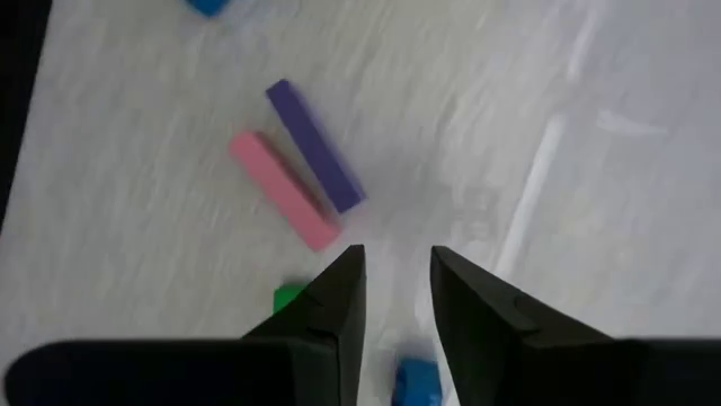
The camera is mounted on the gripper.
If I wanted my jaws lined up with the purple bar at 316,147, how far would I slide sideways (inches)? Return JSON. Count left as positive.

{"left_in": 1.3}

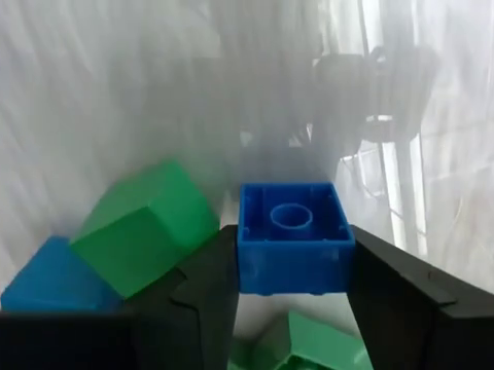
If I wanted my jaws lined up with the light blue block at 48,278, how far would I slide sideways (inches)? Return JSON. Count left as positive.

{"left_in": 3.1}

